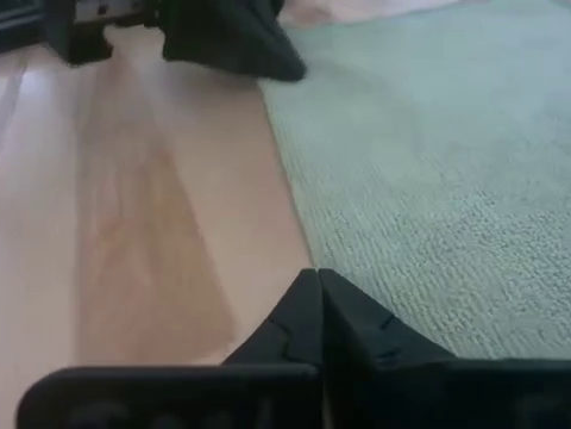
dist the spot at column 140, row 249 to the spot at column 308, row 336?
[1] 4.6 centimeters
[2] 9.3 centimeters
[2]
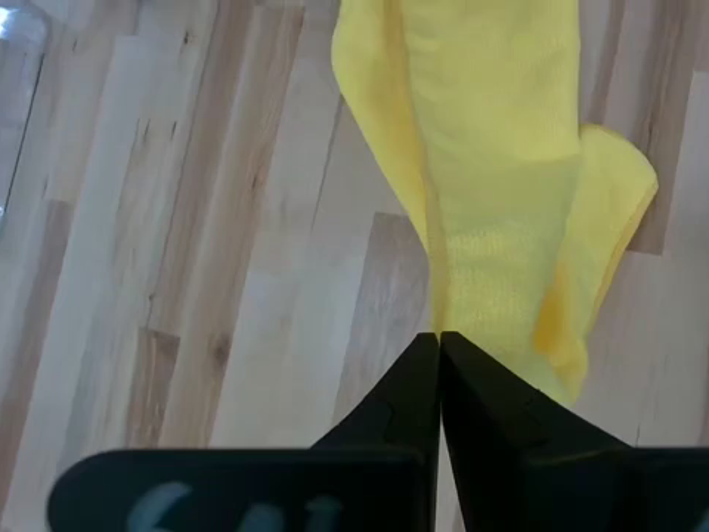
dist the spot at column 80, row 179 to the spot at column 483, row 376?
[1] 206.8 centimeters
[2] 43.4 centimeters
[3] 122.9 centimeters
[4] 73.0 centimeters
[2]
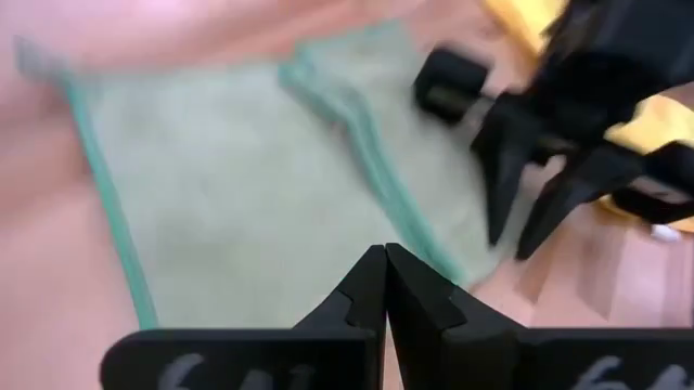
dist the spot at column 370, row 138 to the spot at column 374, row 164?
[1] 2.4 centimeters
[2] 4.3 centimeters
[1]
